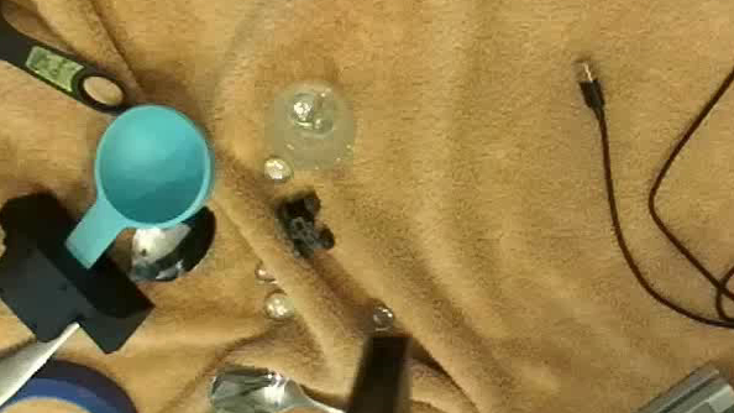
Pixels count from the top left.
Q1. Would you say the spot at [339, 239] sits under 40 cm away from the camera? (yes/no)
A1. no

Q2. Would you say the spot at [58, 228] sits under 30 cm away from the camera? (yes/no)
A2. no

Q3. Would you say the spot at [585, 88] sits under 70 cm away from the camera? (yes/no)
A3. yes

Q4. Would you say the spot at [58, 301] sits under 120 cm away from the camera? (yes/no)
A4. yes

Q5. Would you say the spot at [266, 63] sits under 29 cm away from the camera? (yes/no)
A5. no

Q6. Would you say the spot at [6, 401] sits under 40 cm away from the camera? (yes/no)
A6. no

